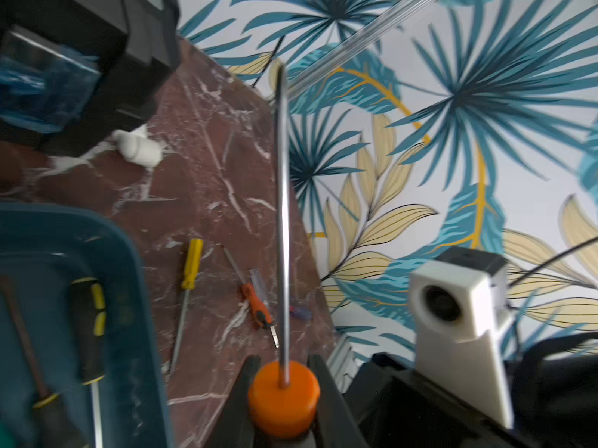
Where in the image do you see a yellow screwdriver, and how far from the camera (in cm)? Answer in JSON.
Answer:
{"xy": [190, 267], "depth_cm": 33.0}

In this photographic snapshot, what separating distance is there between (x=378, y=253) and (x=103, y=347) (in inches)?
25.45

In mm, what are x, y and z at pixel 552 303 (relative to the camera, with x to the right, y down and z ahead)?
(541, 159, 576)

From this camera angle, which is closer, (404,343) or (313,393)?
(313,393)

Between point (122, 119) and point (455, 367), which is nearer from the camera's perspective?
point (455, 367)

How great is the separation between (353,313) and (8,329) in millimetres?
722

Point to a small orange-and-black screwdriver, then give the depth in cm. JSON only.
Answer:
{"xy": [256, 310], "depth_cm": 42.2}

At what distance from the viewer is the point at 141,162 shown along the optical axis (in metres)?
0.307

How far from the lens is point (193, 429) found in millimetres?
285

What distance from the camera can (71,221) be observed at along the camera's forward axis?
192 mm

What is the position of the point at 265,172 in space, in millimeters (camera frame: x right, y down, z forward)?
(-87, -123, 636)

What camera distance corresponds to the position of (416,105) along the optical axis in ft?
2.221

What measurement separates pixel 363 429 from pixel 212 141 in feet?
1.546

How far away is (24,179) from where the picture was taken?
214mm

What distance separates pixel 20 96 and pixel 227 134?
39.8 cm

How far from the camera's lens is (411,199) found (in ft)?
2.248

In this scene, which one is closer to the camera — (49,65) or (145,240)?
(49,65)

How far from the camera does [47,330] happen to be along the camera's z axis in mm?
197

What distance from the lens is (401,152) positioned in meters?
0.693
